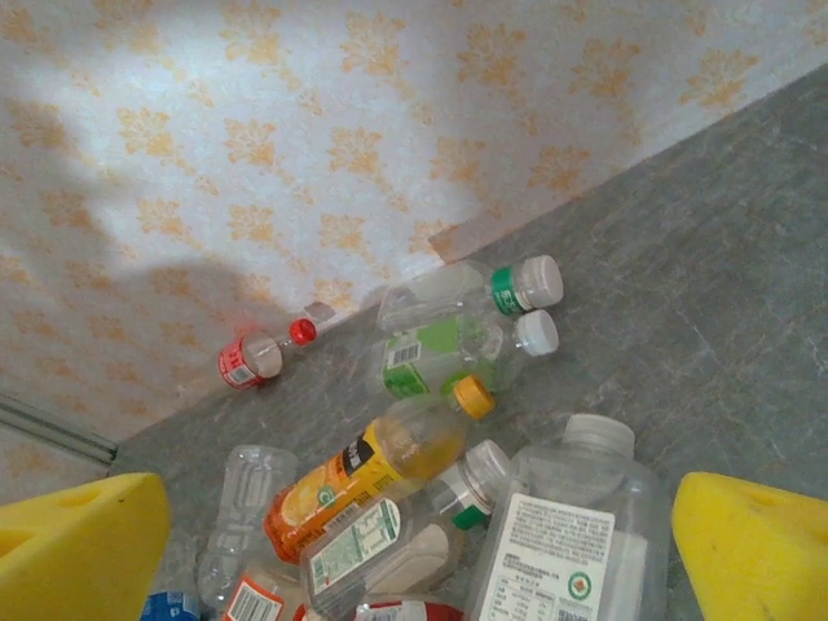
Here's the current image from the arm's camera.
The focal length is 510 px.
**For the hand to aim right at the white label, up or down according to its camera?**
down

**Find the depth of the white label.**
approx. 25.7 cm

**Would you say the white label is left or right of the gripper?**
right

